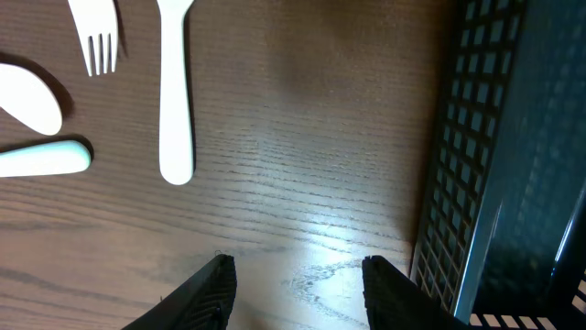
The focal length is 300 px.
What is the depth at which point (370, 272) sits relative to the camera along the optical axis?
88 mm

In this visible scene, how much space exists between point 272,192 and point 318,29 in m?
0.107

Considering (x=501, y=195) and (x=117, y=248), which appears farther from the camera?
(x=117, y=248)

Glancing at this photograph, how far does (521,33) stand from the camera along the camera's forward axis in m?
0.096

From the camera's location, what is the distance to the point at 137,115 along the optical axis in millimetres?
192

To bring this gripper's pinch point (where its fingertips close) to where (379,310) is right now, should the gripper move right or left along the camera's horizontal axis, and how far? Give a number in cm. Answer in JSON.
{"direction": "right", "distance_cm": 2.4}

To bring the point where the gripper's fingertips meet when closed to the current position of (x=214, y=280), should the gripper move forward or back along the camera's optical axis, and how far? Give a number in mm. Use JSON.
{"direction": "back", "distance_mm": 19}

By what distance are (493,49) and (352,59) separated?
77 mm

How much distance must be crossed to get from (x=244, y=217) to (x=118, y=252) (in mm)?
106

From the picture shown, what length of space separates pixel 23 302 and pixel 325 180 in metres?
0.276

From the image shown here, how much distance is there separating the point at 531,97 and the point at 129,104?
0.809ft

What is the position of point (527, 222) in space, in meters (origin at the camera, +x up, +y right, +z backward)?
(-0.038, 0.157, -0.199)

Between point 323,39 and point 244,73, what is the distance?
5.1 centimetres

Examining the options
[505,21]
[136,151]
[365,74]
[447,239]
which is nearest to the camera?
[505,21]

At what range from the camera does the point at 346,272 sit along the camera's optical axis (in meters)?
0.224

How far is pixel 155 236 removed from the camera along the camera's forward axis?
0.727 ft

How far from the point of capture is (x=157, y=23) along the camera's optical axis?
0.569ft

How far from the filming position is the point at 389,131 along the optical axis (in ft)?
0.617

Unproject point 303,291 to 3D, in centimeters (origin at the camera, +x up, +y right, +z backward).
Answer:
(-9.8, 0.6, -23.2)

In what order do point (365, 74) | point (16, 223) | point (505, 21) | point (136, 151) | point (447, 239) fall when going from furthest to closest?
point (16, 223)
point (136, 151)
point (365, 74)
point (447, 239)
point (505, 21)

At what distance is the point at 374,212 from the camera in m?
0.207

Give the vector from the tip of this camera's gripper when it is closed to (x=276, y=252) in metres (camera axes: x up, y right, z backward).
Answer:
(-0.031, -0.013, -0.126)

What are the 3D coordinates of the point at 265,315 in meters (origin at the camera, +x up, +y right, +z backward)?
(-0.122, -0.025, -0.242)

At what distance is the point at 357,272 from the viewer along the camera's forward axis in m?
0.224

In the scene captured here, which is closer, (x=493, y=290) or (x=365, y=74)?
(x=365, y=74)

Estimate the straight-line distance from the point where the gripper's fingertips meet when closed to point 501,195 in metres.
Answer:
0.082

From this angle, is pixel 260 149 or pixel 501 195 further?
pixel 260 149
